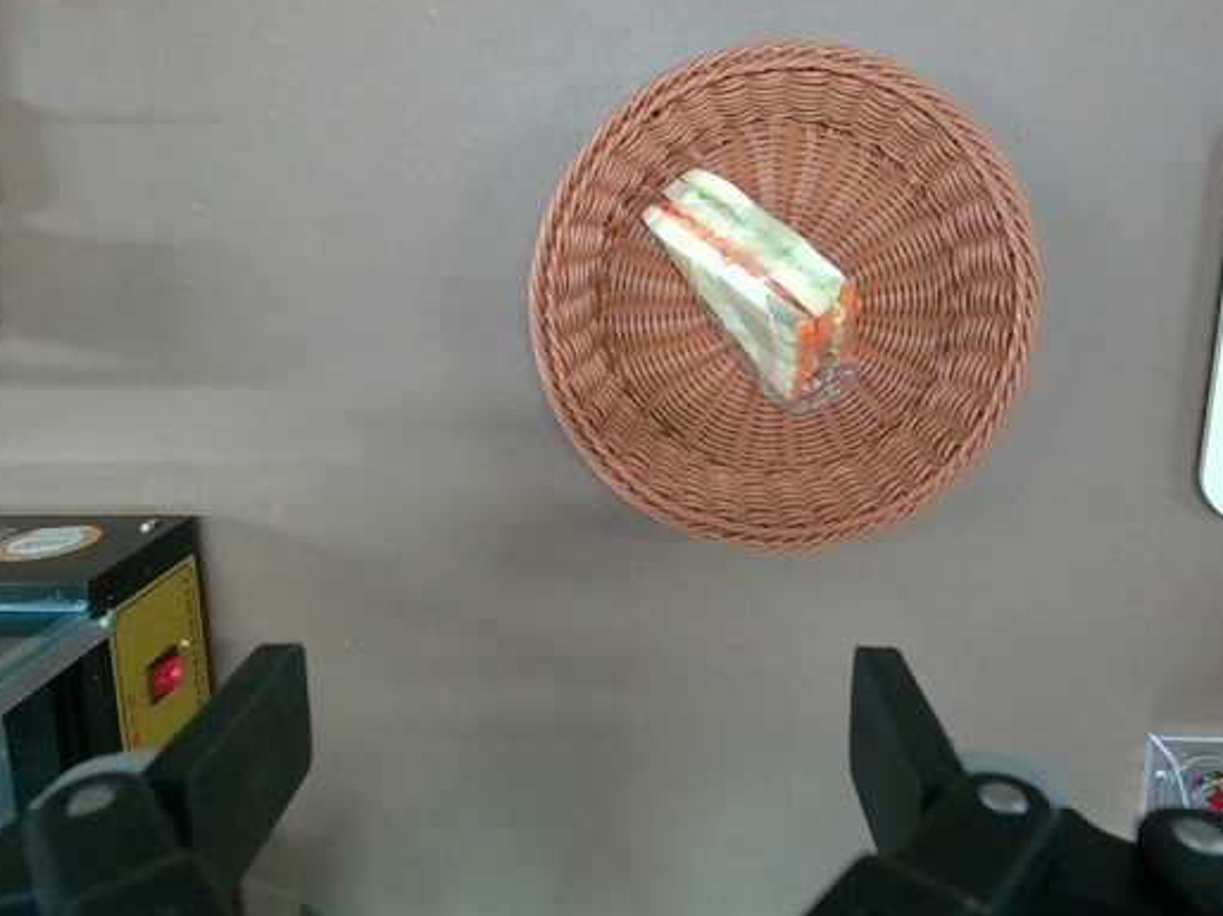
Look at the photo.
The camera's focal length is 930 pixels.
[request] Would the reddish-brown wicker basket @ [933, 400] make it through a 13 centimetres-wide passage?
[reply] no
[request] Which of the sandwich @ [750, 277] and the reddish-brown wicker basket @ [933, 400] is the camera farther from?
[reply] the reddish-brown wicker basket
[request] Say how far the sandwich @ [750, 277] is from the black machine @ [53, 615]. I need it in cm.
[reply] 42.4 centimetres
